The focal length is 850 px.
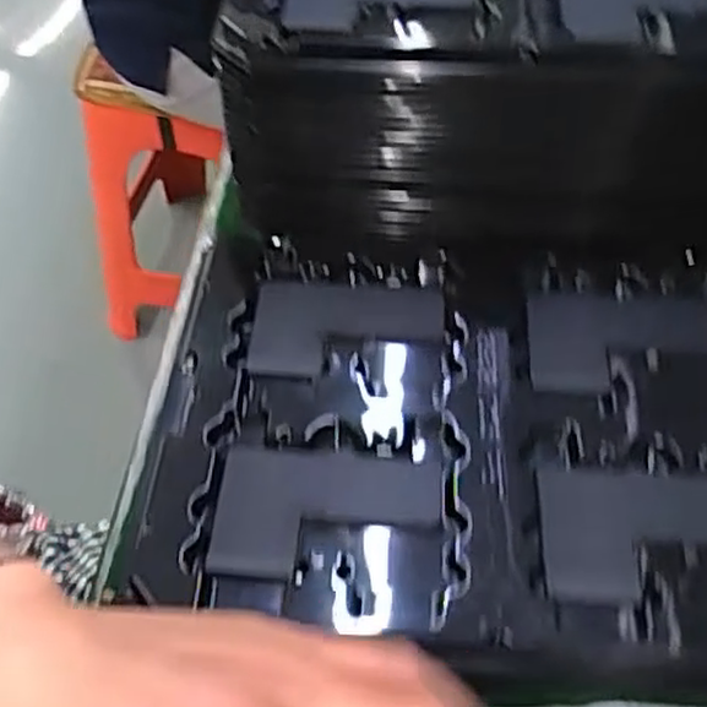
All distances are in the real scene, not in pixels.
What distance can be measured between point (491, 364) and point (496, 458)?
49mm

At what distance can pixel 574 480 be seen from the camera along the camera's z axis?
0.37 m

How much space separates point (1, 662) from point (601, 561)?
22.8 cm

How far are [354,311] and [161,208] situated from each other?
1244 millimetres

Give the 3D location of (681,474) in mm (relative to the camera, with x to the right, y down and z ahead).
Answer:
(142, 52, 372)

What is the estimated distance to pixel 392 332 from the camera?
1.396 ft

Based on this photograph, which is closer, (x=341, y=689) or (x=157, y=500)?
(x=341, y=689)

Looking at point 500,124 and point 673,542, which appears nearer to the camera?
point 673,542

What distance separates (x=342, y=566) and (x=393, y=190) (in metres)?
0.21

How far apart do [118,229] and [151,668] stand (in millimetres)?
1135

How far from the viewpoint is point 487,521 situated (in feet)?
1.17

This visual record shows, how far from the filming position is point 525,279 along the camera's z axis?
44.4 centimetres

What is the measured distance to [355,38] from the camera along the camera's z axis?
15.55 inches

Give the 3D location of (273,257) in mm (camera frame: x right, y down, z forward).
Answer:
(-43, -52, 456)

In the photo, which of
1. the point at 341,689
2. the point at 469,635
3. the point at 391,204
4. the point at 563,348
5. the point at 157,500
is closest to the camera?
the point at 341,689

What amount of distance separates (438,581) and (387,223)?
21.0 centimetres

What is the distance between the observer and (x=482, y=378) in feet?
1.31

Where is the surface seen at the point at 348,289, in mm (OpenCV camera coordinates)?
(-3, -34, 443)

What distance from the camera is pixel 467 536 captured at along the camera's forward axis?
35.1cm

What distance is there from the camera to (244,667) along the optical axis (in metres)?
0.23

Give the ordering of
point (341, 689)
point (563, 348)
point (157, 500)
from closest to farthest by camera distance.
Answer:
1. point (341, 689)
2. point (157, 500)
3. point (563, 348)

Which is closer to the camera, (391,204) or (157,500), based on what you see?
(157,500)

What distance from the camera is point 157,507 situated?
0.36 metres
